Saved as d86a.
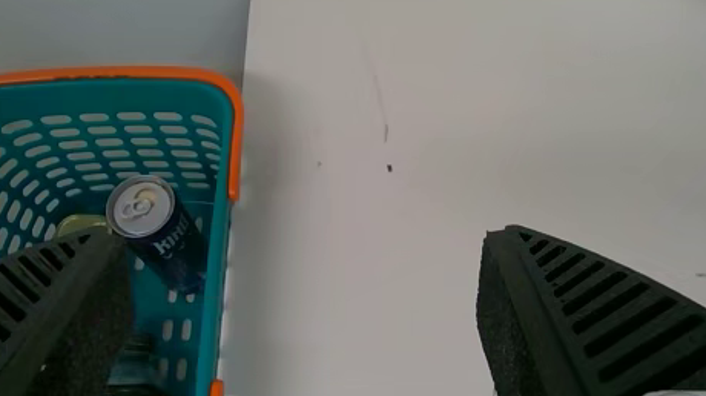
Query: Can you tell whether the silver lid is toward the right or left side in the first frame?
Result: left
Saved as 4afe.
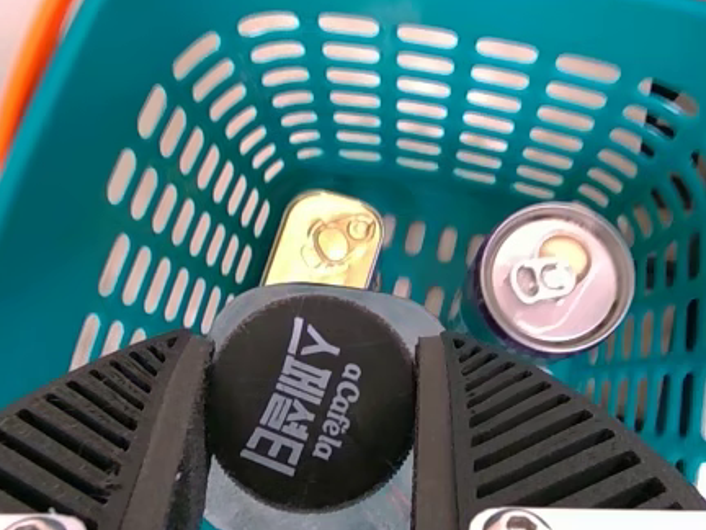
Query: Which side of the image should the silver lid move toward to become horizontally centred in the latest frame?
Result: left
